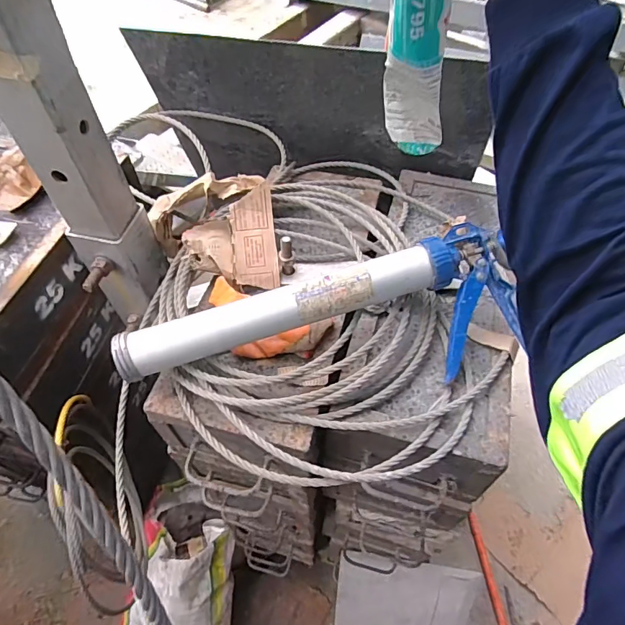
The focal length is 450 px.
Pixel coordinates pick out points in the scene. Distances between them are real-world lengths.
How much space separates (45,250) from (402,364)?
587 millimetres

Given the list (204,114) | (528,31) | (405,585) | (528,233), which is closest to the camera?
(528,31)

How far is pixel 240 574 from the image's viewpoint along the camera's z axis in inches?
51.22

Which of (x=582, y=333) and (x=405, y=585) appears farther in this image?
(x=405, y=585)

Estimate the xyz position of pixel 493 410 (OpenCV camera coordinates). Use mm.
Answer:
(218, 117, 541)

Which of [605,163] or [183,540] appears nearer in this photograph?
[605,163]

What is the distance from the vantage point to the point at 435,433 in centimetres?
52.5

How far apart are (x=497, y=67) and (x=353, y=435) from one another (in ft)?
1.450

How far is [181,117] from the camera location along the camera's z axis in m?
0.875

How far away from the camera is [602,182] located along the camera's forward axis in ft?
0.894

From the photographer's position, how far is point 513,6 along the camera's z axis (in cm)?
27.2

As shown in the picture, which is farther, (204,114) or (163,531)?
(163,531)

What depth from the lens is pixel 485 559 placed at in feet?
4.251

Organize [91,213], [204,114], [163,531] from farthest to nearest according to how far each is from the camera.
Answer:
[163,531] → [204,114] → [91,213]

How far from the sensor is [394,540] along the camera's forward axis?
0.838 meters

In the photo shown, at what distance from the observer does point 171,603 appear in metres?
1.051

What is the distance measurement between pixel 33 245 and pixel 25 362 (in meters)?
0.189

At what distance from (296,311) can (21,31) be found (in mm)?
370

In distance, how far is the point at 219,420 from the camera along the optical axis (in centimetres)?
53.7

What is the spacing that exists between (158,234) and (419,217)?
42.1 centimetres

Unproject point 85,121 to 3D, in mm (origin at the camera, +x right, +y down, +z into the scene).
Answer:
(-255, -215, 506)

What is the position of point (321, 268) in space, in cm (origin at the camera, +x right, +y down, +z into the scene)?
(1.4, -6.6, 68.4)

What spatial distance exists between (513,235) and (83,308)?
766 millimetres
